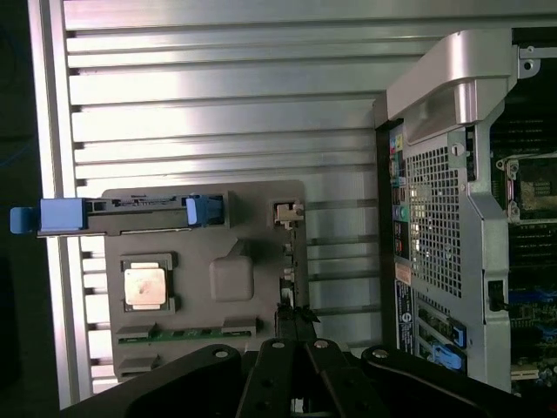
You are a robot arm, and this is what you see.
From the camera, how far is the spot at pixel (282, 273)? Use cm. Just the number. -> 37.6
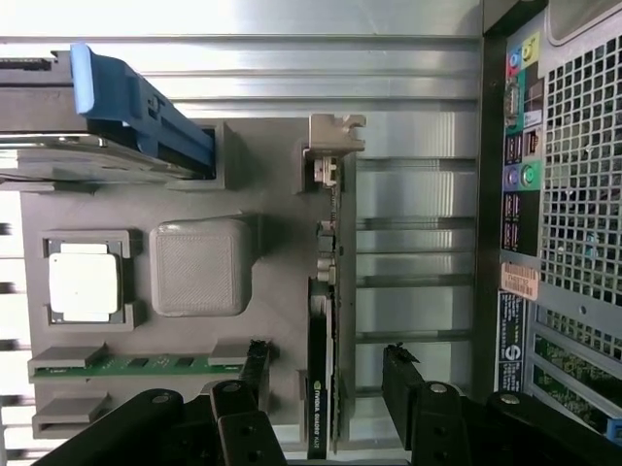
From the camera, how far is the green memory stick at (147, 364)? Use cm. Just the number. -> 24.3
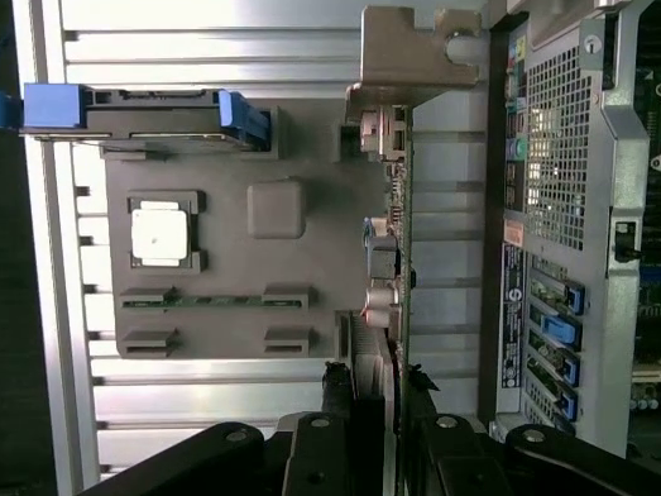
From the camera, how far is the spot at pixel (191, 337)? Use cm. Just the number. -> 41.1
